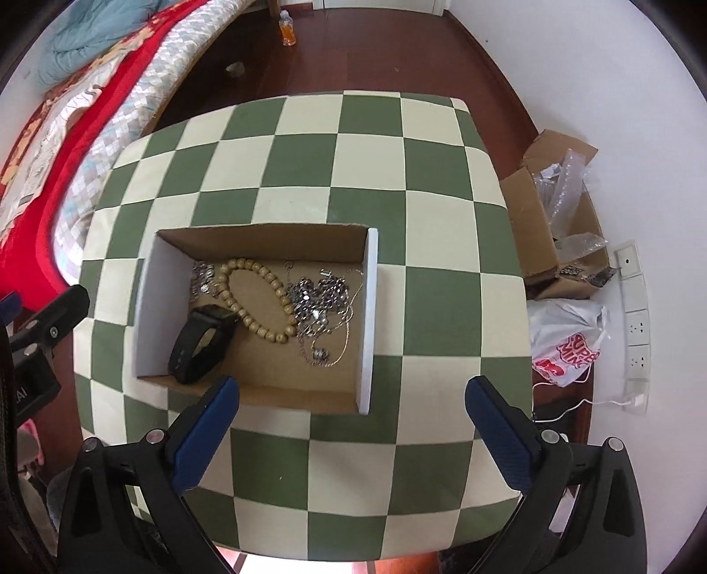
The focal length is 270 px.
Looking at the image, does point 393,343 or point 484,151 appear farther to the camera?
point 484,151

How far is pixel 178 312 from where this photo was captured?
21.6cm

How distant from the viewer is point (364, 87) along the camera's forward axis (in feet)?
2.75

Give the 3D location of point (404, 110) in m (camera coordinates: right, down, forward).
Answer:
(0.068, -0.240, 0.279)

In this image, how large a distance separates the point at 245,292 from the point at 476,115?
3.676 ft

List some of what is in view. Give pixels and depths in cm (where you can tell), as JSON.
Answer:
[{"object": "wooden bead bracelet", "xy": [256, 300]}, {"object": "black band", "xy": [201, 342]}, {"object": "red cover", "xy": [82, 138]}, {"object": "open cardboard box", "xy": [370, 318], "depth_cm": 16.2}, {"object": "white bag", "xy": [570, 345], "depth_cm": 47.7}]

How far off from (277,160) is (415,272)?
190mm

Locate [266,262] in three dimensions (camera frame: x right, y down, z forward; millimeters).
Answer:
(-78, -34, 241)

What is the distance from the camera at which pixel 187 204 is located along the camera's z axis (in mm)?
257

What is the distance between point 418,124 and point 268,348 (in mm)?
303

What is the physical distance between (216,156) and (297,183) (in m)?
0.12

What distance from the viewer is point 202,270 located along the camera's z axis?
23.9 cm

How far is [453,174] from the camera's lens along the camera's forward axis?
0.26 meters

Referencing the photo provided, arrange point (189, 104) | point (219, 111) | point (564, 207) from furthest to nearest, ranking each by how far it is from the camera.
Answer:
point (189, 104), point (564, 207), point (219, 111)

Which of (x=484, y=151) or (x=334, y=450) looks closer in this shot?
(x=334, y=450)

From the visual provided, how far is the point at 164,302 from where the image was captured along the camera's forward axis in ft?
0.64

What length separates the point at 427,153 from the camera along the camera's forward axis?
0.27 m

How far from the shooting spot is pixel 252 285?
0.24 metres
